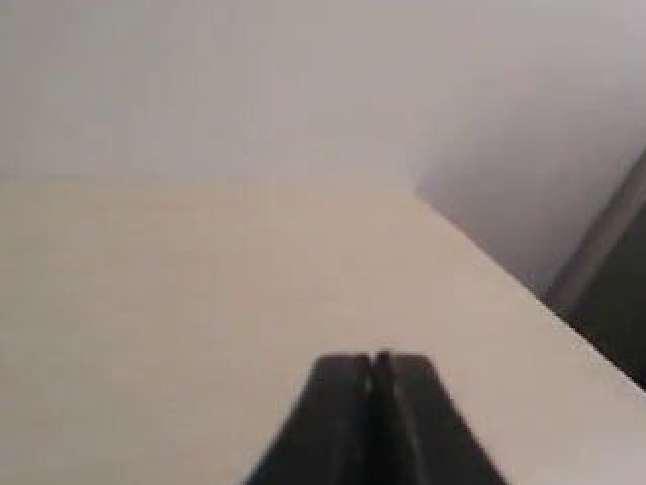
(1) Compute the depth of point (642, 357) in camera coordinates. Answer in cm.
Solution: 215cm
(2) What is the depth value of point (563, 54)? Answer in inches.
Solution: 43in
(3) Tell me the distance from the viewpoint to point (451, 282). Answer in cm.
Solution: 96cm
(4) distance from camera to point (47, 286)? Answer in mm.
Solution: 652mm
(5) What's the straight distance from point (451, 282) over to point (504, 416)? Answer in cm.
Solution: 20cm
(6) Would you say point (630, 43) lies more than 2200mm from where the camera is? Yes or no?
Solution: No
